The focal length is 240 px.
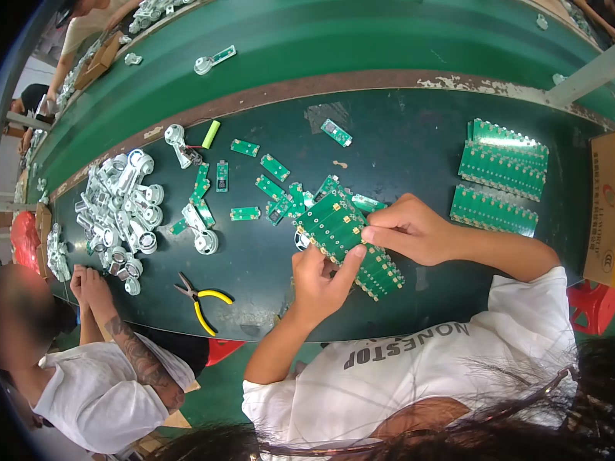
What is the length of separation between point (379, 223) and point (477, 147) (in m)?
0.22

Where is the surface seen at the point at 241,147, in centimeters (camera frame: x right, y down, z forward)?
(-10.8, -13.3, 35.8)

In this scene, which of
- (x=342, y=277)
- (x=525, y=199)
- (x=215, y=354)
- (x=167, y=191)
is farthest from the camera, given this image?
(x=215, y=354)

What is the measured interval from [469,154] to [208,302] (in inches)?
19.38

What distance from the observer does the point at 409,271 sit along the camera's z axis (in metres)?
0.33

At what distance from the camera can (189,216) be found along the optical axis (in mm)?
378

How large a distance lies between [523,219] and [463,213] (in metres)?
0.12

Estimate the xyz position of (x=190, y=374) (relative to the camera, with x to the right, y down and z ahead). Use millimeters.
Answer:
(-365, 434, 560)

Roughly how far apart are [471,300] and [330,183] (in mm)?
292

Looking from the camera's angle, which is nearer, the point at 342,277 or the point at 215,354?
the point at 342,277

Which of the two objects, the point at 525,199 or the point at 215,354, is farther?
the point at 215,354

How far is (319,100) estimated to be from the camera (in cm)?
33.4

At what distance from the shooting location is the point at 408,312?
0.33 meters

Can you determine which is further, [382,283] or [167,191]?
[167,191]

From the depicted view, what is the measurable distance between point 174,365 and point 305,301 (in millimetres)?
568

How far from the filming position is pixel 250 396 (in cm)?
30.8

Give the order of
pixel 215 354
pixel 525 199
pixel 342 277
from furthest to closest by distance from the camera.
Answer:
pixel 215 354, pixel 525 199, pixel 342 277

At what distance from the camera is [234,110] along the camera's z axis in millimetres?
364

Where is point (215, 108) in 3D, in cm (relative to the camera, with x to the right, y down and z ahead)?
(-17.1, -21.7, 36.6)

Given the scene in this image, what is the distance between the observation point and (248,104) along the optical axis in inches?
14.08

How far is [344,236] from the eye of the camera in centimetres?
23.3

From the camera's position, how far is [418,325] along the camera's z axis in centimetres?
32.8

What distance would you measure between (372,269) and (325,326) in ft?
0.47
